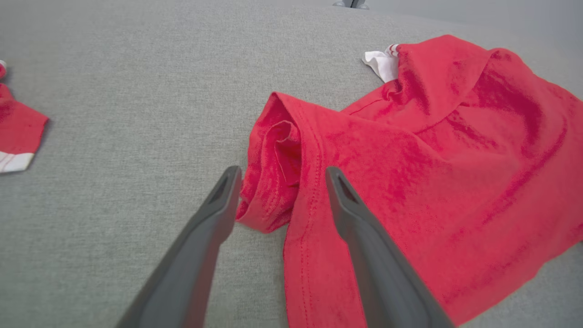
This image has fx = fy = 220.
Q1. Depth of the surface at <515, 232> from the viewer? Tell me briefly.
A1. Looks like 179 mm.

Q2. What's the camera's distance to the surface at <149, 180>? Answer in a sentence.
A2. It's about 164 mm away.

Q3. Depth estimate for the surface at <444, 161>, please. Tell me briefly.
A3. Close to 179 mm.

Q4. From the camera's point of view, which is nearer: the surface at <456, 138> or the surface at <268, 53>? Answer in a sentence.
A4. The closer one is the surface at <456, 138>.

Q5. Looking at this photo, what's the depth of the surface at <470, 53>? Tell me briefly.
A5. Looks like 229 mm.

